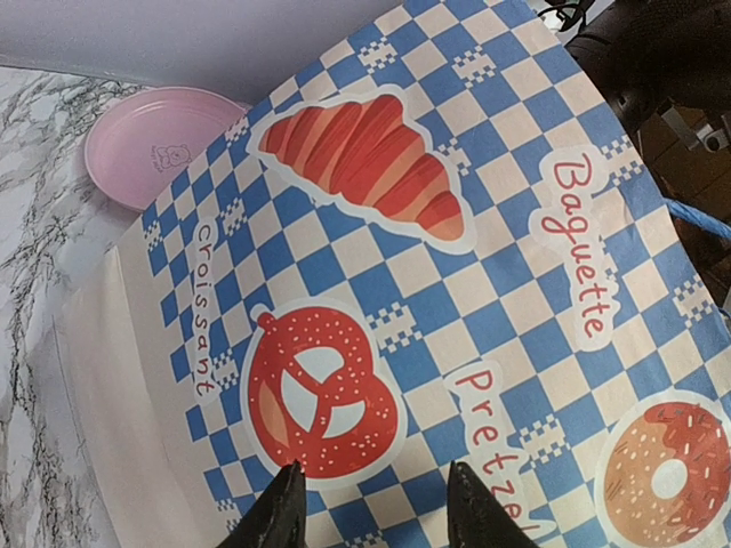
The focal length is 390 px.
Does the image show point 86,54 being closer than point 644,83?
No

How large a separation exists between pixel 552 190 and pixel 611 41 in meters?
0.090

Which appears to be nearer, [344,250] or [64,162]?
[344,250]

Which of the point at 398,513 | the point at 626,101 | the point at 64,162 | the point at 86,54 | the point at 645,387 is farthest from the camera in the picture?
the point at 86,54

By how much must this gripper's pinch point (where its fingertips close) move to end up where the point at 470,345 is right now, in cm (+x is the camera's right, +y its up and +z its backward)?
(2.9, 3.4, -2.1)

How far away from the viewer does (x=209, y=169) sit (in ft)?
0.543

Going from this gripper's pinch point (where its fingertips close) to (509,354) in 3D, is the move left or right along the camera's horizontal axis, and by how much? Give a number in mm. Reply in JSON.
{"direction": "right", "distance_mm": 40}

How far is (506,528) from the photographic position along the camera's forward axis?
6.1 cm

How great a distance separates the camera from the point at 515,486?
4.00 inches

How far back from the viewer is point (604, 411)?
96 millimetres

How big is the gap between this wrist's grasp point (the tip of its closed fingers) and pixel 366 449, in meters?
0.027

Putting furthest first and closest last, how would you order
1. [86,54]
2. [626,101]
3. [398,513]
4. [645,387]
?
1. [86,54]
2. [626,101]
3. [398,513]
4. [645,387]

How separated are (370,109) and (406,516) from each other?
147mm

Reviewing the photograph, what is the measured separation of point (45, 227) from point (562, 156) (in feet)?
1.353

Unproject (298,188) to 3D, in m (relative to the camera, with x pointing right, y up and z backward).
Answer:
(-0.029, 0.036, -0.145)

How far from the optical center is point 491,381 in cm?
11.0

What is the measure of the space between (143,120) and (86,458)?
14.15 inches

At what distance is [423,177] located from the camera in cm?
12.8

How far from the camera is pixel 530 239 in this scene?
0.110m

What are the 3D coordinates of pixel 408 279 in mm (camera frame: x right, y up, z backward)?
(11, 1, -124)

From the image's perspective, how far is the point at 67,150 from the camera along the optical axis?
1.050 feet

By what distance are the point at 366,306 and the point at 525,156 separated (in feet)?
0.237

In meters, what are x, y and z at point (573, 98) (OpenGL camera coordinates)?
(0.064, 0.058, -0.102)

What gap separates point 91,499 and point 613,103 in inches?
15.98

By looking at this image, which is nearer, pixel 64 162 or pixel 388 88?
pixel 388 88

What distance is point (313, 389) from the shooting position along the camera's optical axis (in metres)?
0.130

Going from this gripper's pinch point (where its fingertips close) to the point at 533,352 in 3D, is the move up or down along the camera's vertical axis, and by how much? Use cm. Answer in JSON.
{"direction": "up", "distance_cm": 3.2}
